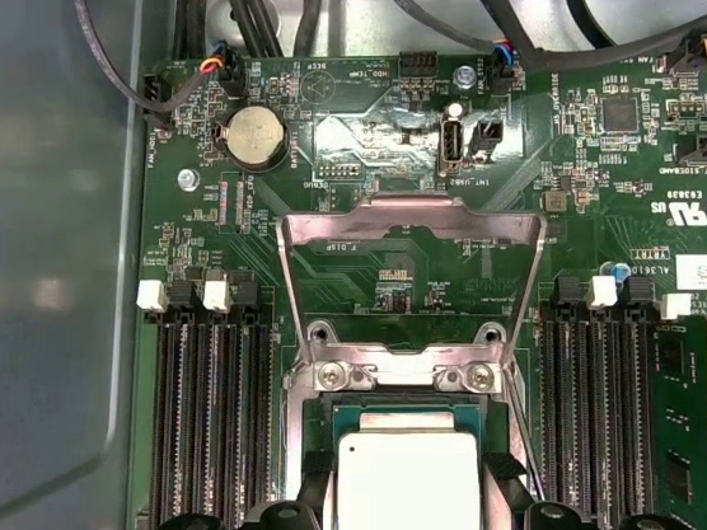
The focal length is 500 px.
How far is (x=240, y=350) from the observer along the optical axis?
166 mm

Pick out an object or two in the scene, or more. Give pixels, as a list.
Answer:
- cover (408, 216)

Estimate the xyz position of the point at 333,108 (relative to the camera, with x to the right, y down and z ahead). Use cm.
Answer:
(-0.7, -5.4, 17.3)

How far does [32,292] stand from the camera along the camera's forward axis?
0.13 m

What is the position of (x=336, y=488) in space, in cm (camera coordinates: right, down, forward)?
(-0.5, 6.5, 14.8)

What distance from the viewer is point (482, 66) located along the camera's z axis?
0.555ft

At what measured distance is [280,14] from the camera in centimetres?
19.7

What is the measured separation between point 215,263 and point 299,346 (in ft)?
0.13

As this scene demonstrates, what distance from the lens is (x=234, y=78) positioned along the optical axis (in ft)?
0.55

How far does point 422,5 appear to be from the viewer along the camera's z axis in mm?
188

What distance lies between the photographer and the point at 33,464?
0.13 metres

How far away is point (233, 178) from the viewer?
0.17 metres

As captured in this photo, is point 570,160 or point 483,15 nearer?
point 570,160

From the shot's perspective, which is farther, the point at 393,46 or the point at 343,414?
the point at 393,46

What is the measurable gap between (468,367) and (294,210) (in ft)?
0.25

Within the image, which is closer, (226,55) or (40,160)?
(40,160)

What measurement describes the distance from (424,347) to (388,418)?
0.03m

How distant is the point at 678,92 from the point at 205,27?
0.17m
